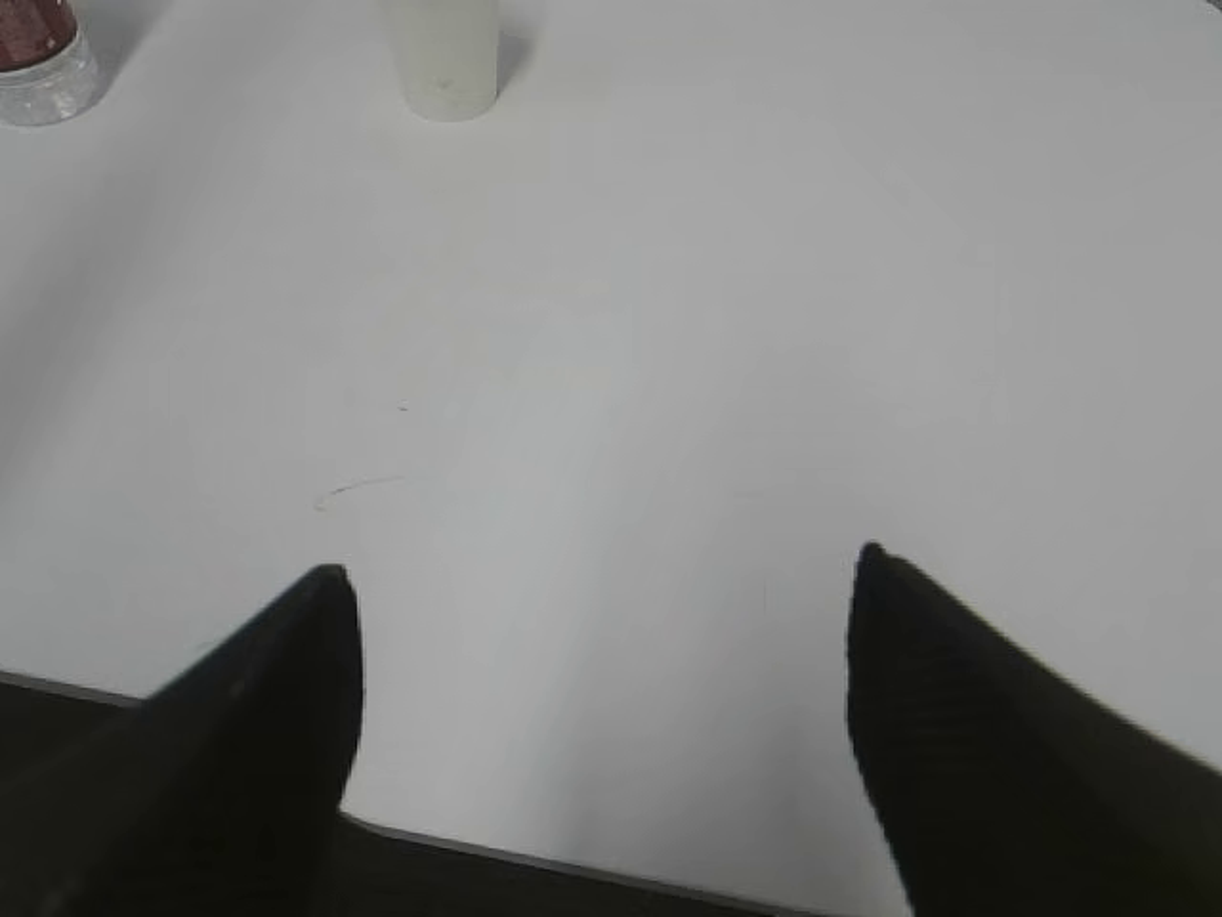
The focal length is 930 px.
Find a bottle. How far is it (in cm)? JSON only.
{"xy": [443, 39], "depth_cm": 48.7}
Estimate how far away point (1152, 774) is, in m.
0.074
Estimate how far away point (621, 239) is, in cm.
47.7
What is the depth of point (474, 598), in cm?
36.0
